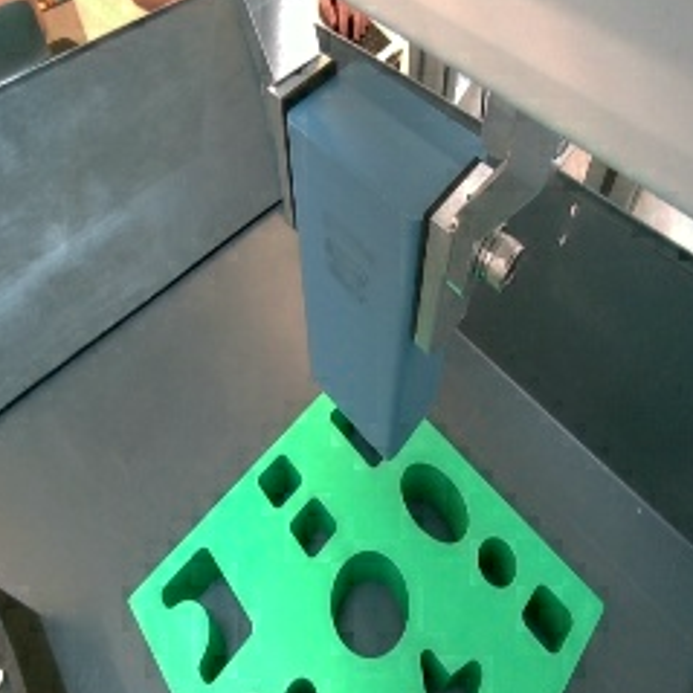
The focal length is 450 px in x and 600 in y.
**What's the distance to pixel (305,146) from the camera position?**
13.1 centimetres

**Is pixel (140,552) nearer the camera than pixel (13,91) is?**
yep

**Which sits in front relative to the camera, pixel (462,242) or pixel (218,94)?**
pixel (462,242)

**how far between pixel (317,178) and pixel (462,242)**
4.6 centimetres

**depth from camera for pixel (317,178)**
13.4 centimetres

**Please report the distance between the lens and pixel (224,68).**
56.0 centimetres

